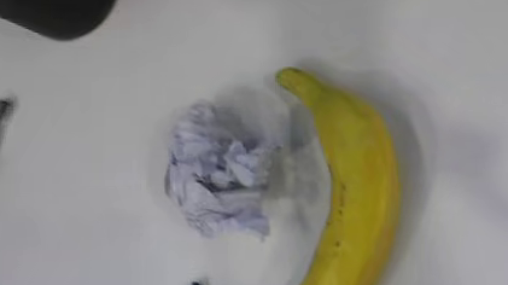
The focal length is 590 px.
Q: What width must the gripper clear to close on the bluish waste paper seen at 221,161 (centimeters)?
A: 5.3 centimetres
Q: distance camera the bluish waste paper seen at 221,161
[centimeters]
A: 30.5 centimetres
